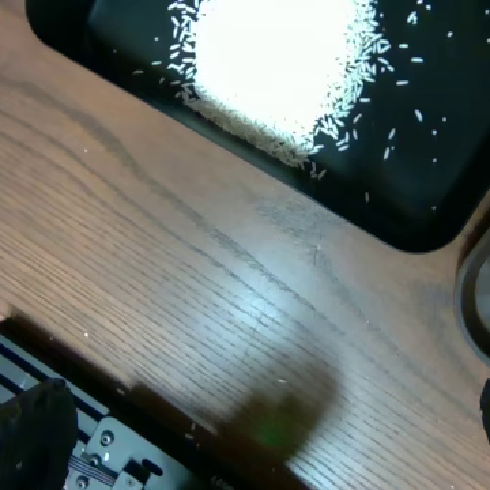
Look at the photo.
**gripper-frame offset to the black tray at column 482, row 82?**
114 mm right, then 47 mm up, then 187 mm forward

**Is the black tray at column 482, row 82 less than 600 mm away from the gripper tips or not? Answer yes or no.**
yes

